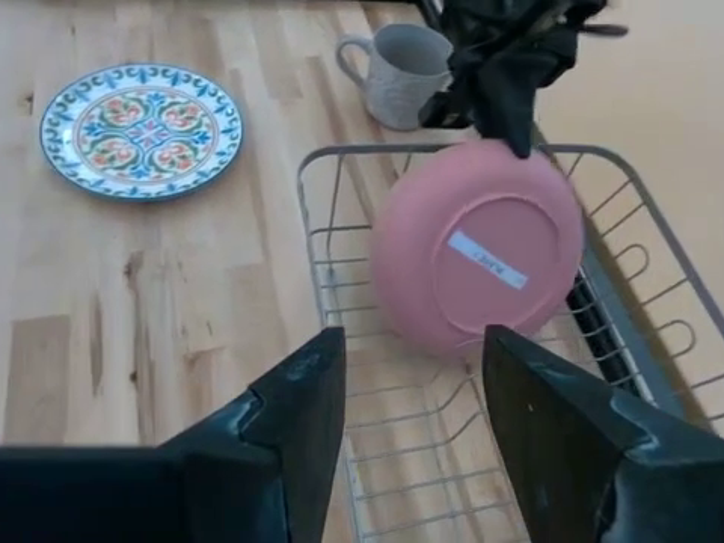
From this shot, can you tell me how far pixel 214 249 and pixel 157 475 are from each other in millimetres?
485

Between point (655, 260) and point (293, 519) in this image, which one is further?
point (655, 260)

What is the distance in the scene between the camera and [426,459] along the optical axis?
16.89 inches

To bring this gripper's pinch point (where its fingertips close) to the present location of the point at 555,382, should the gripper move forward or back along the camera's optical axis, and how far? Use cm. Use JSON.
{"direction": "back", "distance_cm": 3.3}

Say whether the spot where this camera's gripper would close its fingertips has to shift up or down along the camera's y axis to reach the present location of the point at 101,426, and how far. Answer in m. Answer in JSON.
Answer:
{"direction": "down", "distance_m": 0.106}

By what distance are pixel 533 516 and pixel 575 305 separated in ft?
1.653

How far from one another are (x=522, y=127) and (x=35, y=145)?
0.496 meters

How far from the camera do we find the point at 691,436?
6.0 cm

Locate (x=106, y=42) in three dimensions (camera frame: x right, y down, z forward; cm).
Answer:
(-32.5, -29.1, 62.5)

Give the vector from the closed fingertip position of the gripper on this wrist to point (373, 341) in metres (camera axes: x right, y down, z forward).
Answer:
(-0.001, 0.049, 0.368)

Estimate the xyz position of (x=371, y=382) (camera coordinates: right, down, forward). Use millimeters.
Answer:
(9, 102, 456)

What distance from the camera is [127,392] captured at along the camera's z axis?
41.5cm

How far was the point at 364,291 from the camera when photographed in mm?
504

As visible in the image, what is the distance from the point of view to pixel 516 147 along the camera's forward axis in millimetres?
381

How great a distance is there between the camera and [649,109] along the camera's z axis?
0.764m

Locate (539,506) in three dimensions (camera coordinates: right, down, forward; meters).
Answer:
(0.029, 0.038, 0.079)

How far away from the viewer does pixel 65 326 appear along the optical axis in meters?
0.433

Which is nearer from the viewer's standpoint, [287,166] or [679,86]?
[287,166]

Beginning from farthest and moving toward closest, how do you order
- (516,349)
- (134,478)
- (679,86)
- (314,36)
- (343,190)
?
1. (679,86)
2. (314,36)
3. (343,190)
4. (516,349)
5. (134,478)

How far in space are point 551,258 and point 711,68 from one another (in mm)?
744

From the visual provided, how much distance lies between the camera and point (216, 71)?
63.3 cm

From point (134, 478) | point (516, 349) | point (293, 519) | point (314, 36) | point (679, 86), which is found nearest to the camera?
point (134, 478)

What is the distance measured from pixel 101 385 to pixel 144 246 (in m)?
0.140

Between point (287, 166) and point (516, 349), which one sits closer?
point (516, 349)

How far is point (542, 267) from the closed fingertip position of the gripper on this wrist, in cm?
32.9

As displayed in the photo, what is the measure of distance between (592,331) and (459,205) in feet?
0.831

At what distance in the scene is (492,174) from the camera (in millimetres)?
376
